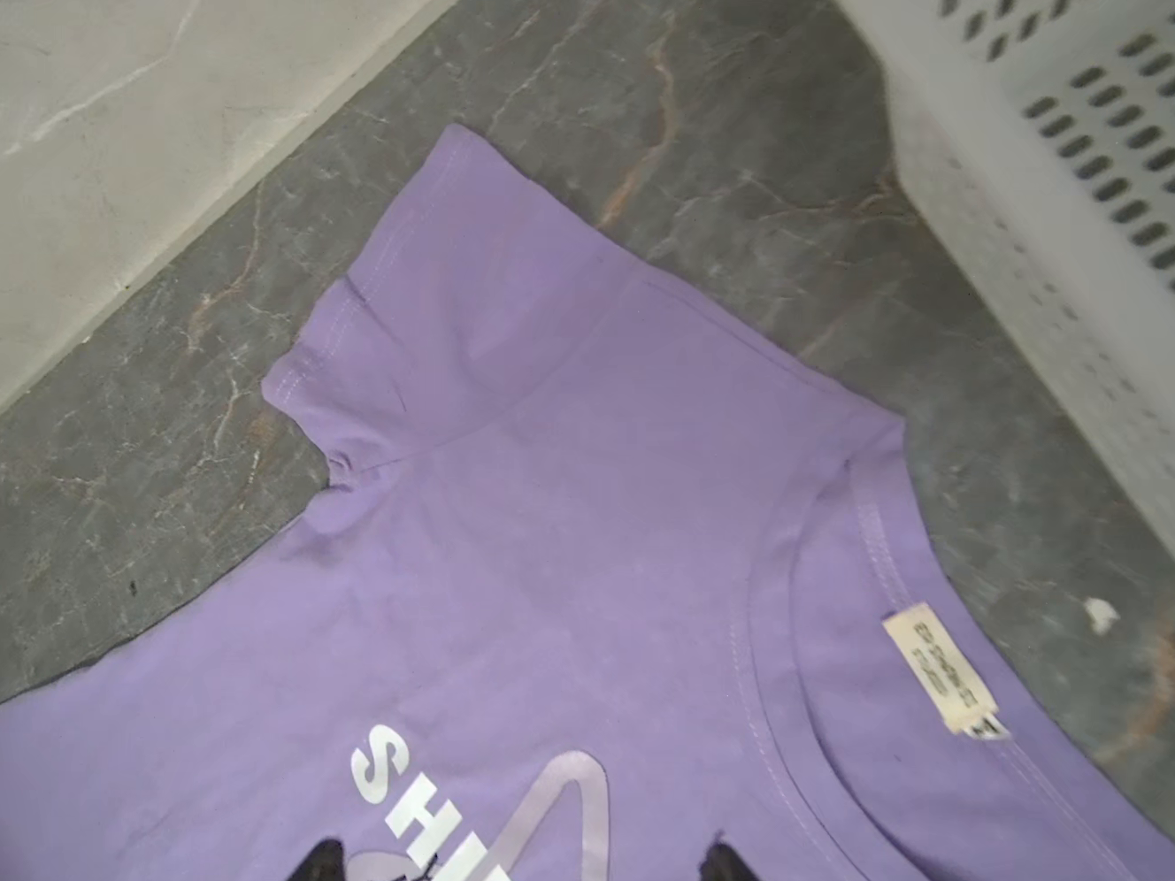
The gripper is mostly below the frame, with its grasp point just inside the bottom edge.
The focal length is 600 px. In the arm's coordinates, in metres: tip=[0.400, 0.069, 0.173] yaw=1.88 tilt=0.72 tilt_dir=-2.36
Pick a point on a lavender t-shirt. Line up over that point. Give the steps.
Lavender t-shirt: pixel (552, 658)
Spot straight below the gripper: (666, 723)
Offset right in the image ≈ -0.048 m
Offset up in the image ≈ 0.024 m
Image right, in the arm's axes = (cos(yaw), sin(yaw)) = (cos(1.88), sin(1.88)) = (-0.304, 0.953)
Image up, in the arm's axes = (-sin(yaw), cos(yaw)) = (-0.953, -0.304)
Move = offset right × image right + offset up × image up = -0.048 × (-0.304, 0.953) + 0.024 × (-0.953, -0.304) = (-0.008, -0.053) m
New position = tip + move = (0.400, 0.069) + (-0.008, -0.053) = (0.392, 0.016) m
Distance to move = √((-0.008)² + (-0.053)²) = 0.054 m
Lined up to begin with (within 0.02 m)? 0.054 ≥ 0.02, so no
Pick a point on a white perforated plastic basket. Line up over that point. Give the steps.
White perforated plastic basket: pixel (1154, 157)
Spot straight below the gripper: (666, 723)
Offset right in the image ≈ 0.171 m
Offset up in the image ≈ 0.181 m
Image right, in the arm's axes = (cos(yaw), sin(yaw)) = (cos(1.88), sin(1.88)) = (-0.304, 0.953)
Image up, in the arm's axes = (-sin(yaw), cos(yaw)) = (-0.953, -0.304)
Move = offset right × image right + offset up × image up = 0.171 × (-0.304, 0.953) + 0.181 × (-0.953, -0.304) = (-0.224, 0.108) m
New position = tip + move = (0.400, 0.069) + (-0.224, 0.108) = (0.176, 0.177) m
Distance to move = √((-0.224)² + 0.108²) = 0.249 m
Lined up to begin with (within 0.02 m)? 0.249 ≥ 0.02, so no
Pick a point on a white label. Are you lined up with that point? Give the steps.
White label: pixel (953, 685)
Spot straight below the gripper: (666, 723)
Offset right in the image ≈ 0.100 m
Offset up in the image ≈ 0.016 m
Image right, in the arm's axes = (cos(yaw), sin(yaw)) = (cos(1.88), sin(1.88)) = (-0.304, 0.953)
Image up, in the arm's axes = (-sin(yaw), cos(yaw)) = (-0.953, -0.304)
Move = offset right × image right + offset up × image up = 0.100 × (-0.304, 0.953) + 0.016 × (-0.953, -0.304) = (-0.046, 0.090) m
New position = tip + move = (0.400, 0.069) + (-0.046, 0.090) = (0.354, 0.159) m
Distance to move = √((-0.046)² + 0.090²) = 0.101 m
Lined up (within 0.02 m)? 0.101 ≥ 0.02, so no
